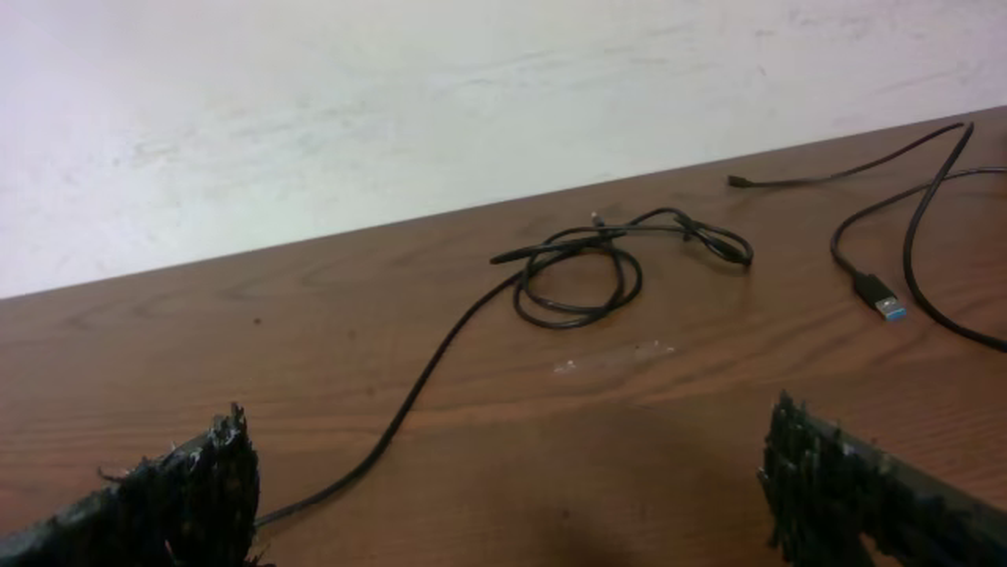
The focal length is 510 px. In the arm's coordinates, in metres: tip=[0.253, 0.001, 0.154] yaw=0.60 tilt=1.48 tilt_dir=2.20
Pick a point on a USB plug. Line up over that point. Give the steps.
USB plug: at (872, 290)
Going straight down, the gripper lands: below the image
Gap right in the image ≈ 0.230 m
Gap up in the image ≈ 0.241 m
Image right, in the arm's axes = (cos(yaw), sin(yaw)) = (cos(0.60), sin(0.60)) = (0.825, 0.565)
Image up, in the arm's axes = (-sin(yaw), cos(yaw)) = (-0.565, 0.825)
Move = gap right * image right + gap up * image up = 0.230 * (0.825, 0.565) + 0.241 * (-0.565, 0.825) = (0.054, 0.329) m
New position = tip + move = (0.253, 0.001) + (0.054, 0.329) = (0.307, 0.330) m
Distance to move = sqrt(0.054^2 + 0.329^2) = 0.333 m
Lined up already (within 0.02 m)? 0.333 >= 0.02, so no
